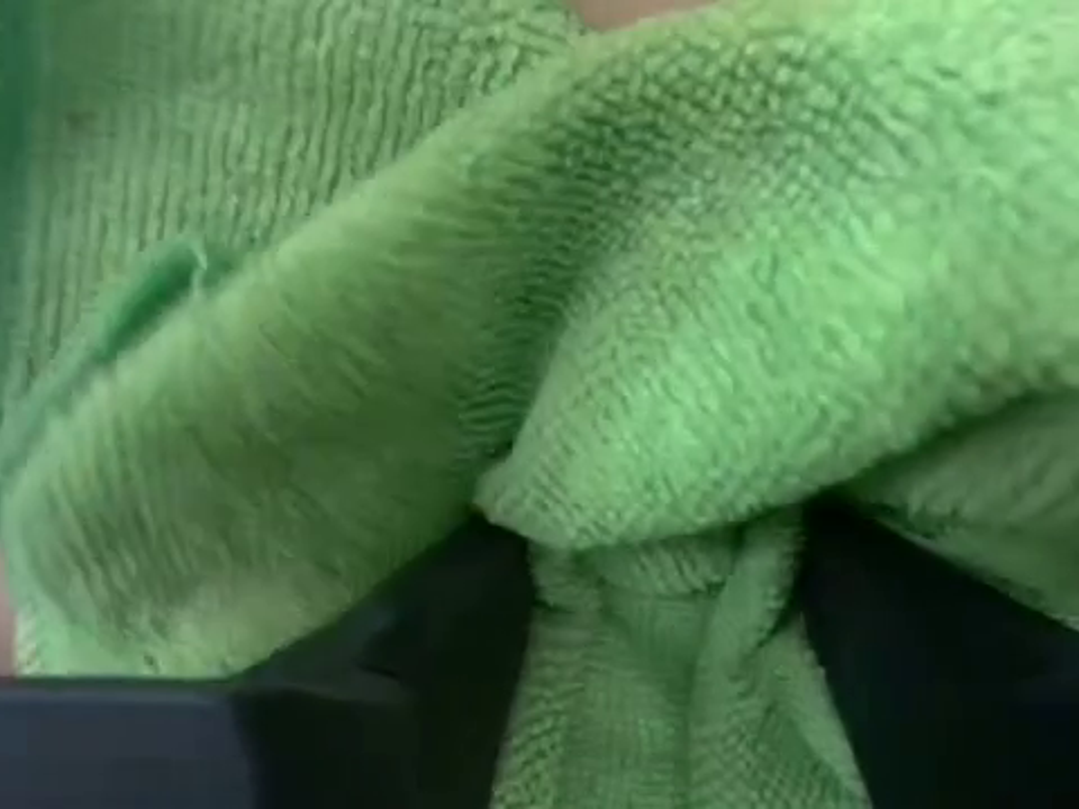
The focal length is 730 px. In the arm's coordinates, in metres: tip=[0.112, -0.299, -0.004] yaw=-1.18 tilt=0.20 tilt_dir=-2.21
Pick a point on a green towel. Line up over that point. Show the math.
Green towel: pixel (662, 596)
Going straight down, the gripper lands at: (675, 538)
Error right in the image ≈ -0.005 m
Error up in the image ≈ 0.006 m, ignoring height (the point only appears below the landing spot because of the viewpoint)
Image right, in the arm's axes = (cos(yaw), sin(yaw)) = (cos(-1.18), sin(-1.18)) = (0.381, -0.925)
Image up, in the arm's axes = (-sin(yaw), cos(yaw)) = (0.925, 0.381)
Move = error right × image right + error up × image up = -0.005 × (0.381, -0.925) + 0.006 × (0.925, 0.381) = (0.004, 0.007) m
New position = tip + move = (0.112, -0.299) + (0.004, 0.007) = (0.116, -0.292) m
Distance to move = √(0.004² + 0.007²) = 0.008 m
Already lined up (within 0.02 m)? 0.008 < 0.02, so yes
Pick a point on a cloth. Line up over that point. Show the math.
Cloth: pixel (628, 293)
Going straight down, the gripper lands at: (675, 538)
Error right in the image ≈ -0.008 m
Error up in the image ≈ 0.042 m
Image right, in the arm's axes = (cos(yaw), sin(yaw)) = (cos(-1.18), sin(-1.18)) = (0.381, -0.925)
Image up, in the arm's axes = (-sin(yaw), cos(yaw)) = (0.925, 0.381)
Move = error right × image right + error up × image up = -0.008 × (0.381, -0.925) + 0.042 × (0.925, 0.381) = (0.036, 0.023) m
New position = tip + move = (0.112, -0.299) + (0.036, 0.023) = (0.148, -0.276) m
Distance to move = √(0.036² + 0.023²) = 0.043 m
Already lined up (within 0.02 m)? 0.043 ≥ 0.02, so no
